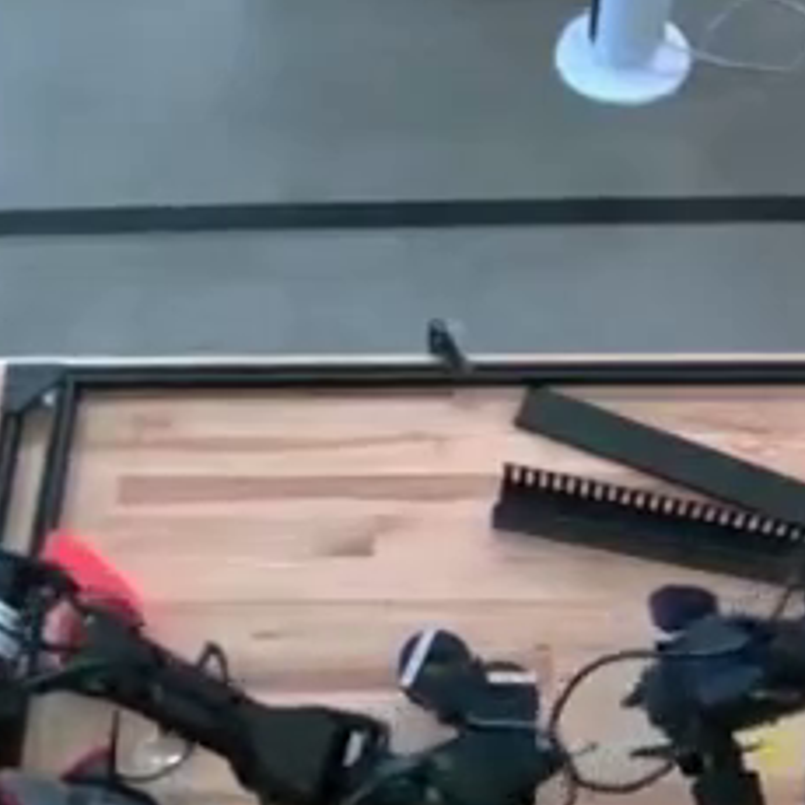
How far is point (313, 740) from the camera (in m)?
0.793
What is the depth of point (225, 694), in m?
0.751
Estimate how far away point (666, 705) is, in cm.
79.0
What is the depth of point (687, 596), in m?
0.874
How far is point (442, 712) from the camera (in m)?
0.930
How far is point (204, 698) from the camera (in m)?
0.738
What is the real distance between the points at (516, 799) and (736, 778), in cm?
17.3
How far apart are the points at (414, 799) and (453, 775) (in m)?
0.031
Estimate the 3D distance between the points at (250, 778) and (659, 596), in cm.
34.2
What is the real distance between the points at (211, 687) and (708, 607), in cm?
39.4
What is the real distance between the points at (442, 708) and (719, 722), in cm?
23.9
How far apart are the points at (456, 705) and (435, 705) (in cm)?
3.1
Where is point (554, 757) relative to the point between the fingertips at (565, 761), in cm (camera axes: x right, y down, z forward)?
-1.0, -0.6, -1.3
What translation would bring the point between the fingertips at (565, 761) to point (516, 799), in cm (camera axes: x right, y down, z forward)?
-4.6, 1.6, -7.1
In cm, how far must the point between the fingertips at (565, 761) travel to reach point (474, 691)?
11.4
